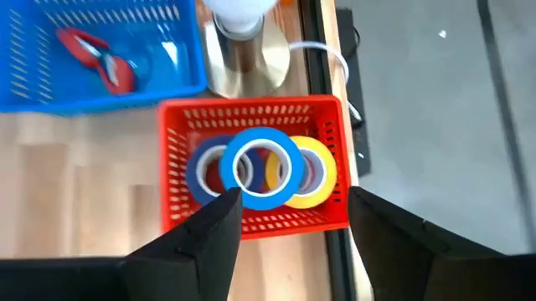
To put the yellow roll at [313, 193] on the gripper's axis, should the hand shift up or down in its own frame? Down.
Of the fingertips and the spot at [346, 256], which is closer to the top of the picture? The fingertips.
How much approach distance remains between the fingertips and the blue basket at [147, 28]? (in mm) 207 millimetres.
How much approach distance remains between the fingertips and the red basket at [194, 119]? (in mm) 143 millimetres.
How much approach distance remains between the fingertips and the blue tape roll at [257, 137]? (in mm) 96 millimetres.
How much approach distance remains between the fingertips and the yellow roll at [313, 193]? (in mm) 103 millimetres.
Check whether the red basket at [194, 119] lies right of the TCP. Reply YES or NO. NO.
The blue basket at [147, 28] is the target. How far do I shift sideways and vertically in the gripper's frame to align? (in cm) Left by 14.0 centimetres / up by 7.7 centimetres.
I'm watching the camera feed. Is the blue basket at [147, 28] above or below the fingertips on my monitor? Above.
